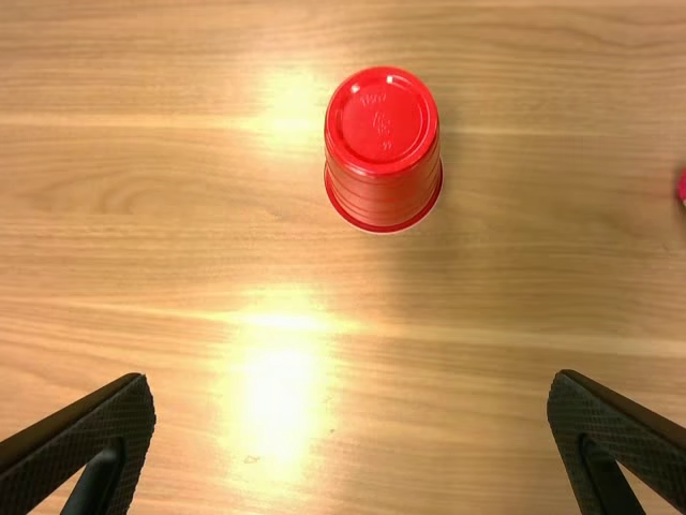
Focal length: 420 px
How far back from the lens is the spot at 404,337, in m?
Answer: 0.329 metres
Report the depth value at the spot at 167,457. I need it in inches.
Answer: 13.4 inches
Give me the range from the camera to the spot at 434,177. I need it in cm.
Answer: 29.1 centimetres
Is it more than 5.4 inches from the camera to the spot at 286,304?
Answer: Yes
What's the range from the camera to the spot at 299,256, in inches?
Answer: 13.5 inches
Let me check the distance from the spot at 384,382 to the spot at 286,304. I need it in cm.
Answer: 9.9 centimetres
